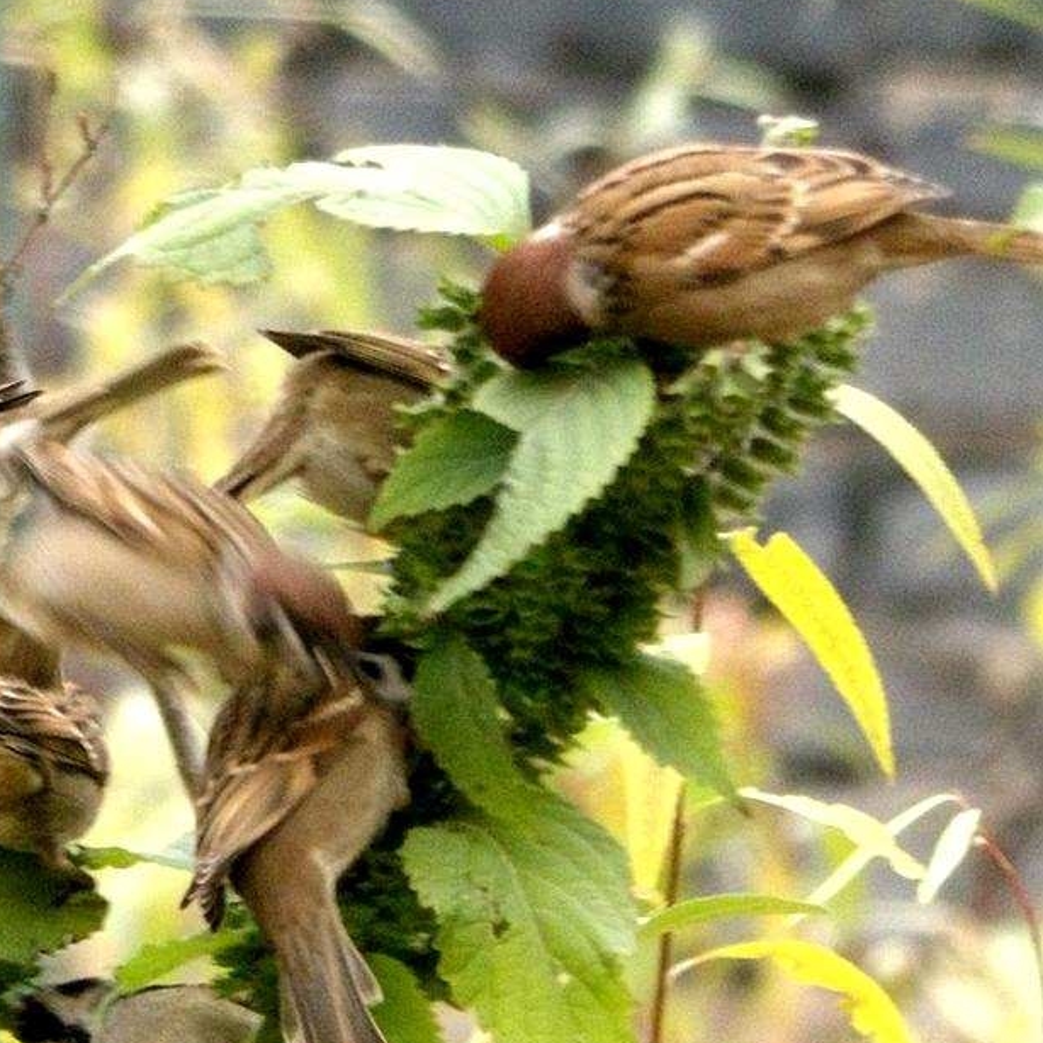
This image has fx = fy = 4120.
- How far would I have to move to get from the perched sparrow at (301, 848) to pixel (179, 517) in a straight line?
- about 88 millimeters
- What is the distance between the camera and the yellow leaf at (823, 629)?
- about 1100 millimeters
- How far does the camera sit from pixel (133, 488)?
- about 1012 millimeters
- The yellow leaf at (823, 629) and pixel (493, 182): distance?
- about 185 millimeters
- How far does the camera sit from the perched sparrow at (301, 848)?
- about 964 millimeters
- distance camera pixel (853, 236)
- about 1021 millimeters
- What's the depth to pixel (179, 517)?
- about 994 millimeters
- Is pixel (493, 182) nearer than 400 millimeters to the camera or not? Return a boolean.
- false
